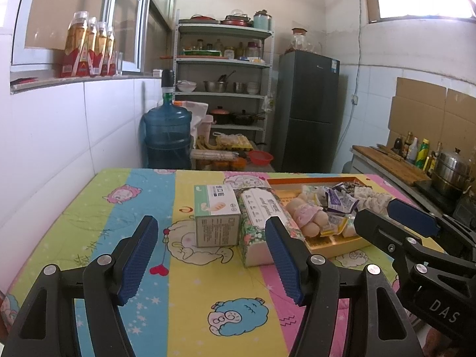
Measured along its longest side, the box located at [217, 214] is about 0.10 m.
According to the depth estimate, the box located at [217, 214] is 0.28 m from the camera.
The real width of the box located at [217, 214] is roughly 0.06 m.
